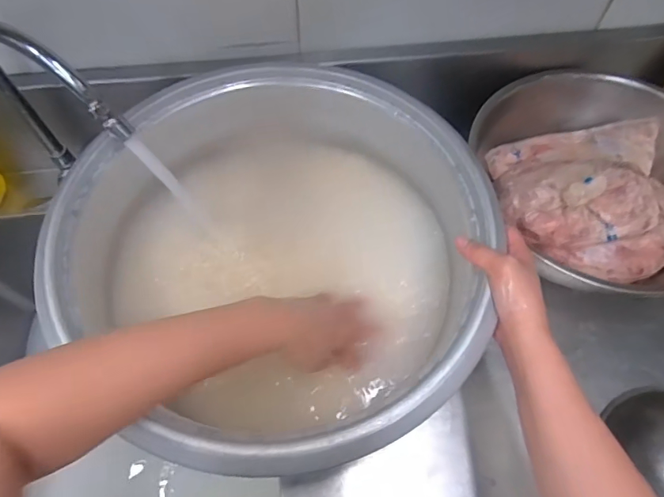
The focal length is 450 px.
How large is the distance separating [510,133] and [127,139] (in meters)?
0.483

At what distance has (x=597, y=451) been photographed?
323mm

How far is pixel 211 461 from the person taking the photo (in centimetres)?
34.1

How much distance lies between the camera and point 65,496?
74.9 cm

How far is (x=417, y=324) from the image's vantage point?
0.500m

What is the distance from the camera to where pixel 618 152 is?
0.609 meters

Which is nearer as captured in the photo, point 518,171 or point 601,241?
point 601,241

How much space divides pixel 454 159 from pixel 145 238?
0.357 meters

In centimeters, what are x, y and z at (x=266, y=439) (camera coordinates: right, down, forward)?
(-5.2, 15.2, 35.8)

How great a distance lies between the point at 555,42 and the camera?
2.577 feet

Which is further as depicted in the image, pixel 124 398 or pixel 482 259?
pixel 482 259

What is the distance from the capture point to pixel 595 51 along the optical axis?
74.7 centimetres

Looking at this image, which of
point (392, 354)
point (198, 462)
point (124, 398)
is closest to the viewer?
point (124, 398)

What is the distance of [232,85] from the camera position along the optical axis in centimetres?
54.1

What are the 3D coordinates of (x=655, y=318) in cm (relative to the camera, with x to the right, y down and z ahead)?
(41.1, 8.9, 57.6)

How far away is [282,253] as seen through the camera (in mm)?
542

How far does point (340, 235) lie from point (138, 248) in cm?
23.6

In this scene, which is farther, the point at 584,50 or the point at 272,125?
the point at 584,50

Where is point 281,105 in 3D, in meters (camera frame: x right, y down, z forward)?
(-0.062, -0.175, 0.560)

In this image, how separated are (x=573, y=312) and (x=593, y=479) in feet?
0.988

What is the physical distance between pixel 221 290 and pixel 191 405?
0.128m

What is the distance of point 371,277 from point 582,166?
0.980 ft

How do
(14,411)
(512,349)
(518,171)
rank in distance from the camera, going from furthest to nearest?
(518,171), (512,349), (14,411)
